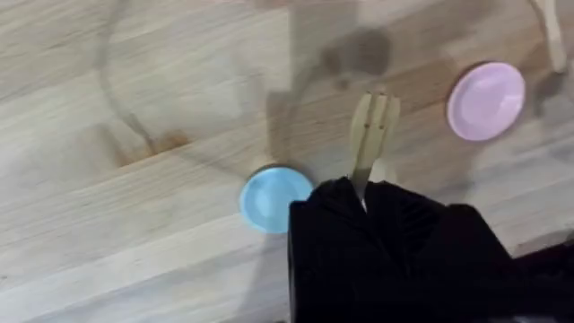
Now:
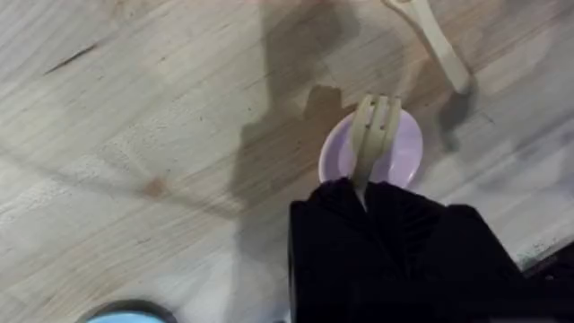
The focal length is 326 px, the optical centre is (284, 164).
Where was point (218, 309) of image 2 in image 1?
hidden
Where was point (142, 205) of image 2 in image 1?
[330, 92]
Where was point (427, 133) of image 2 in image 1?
[525, 96]
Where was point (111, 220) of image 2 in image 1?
[308, 97]
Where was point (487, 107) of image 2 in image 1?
[572, 88]
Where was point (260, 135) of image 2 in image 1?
[418, 64]
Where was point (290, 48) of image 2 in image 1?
[457, 9]
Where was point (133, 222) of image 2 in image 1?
[320, 103]
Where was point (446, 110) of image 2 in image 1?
[543, 82]
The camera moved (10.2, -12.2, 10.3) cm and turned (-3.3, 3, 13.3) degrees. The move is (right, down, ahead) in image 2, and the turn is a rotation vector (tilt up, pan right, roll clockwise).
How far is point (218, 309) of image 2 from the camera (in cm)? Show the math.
In image 1: hidden, so can't triangulate
Estimated depth ≈ 26.7 cm
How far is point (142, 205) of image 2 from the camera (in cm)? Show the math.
In image 1: (330, 92)
Lens distortion: small
With the camera's turn undone = (330, 92) rotated by (3.3, -3, -13.3) degrees = (293, 66)
Shift in x = 293 - 142 = 151 px
Pixels from centre = 293 - 284 = 9 px
Depth = (focal length · move right - pixels from centre · move ahead) / shift = (326 · 10.2 - 9 · 10.3) / 151 = (3325.2 - 92.7) / 151 = 3232.5 / 151 = 21.4 cm
